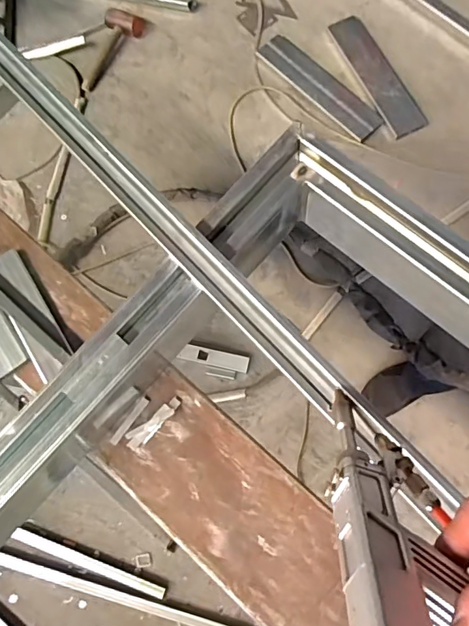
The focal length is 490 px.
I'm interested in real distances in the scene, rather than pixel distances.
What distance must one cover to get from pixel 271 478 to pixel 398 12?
154.0cm

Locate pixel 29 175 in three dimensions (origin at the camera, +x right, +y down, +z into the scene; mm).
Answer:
(-629, -419, 1529)

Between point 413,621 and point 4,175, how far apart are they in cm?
160.9

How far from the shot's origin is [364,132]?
1415 mm

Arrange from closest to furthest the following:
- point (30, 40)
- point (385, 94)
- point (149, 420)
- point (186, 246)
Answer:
point (186, 246)
point (149, 420)
point (385, 94)
point (30, 40)

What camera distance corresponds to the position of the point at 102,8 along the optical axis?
5.255ft

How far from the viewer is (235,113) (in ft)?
4.903

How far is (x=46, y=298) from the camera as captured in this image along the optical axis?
0.656m

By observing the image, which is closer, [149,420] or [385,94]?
[149,420]

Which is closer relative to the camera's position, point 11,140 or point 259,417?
point 259,417

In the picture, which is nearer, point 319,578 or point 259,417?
point 319,578

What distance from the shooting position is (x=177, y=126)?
149.9 centimetres

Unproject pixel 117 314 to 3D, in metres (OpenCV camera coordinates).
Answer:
(-0.129, 0.003, 0.543)

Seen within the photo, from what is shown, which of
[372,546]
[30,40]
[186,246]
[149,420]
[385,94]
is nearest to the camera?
[372,546]

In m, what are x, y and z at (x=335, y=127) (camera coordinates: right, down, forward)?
(0.292, -0.534, 1.430)

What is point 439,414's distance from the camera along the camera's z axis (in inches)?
47.27

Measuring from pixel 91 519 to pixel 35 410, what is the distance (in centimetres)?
82.5

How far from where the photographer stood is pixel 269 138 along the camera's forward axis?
4.660ft

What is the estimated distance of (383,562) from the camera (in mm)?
294

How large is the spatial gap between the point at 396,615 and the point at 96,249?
126.8 cm

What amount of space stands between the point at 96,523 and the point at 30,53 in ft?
4.722

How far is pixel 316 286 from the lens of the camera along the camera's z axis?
1326 mm

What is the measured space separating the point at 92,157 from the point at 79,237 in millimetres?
856
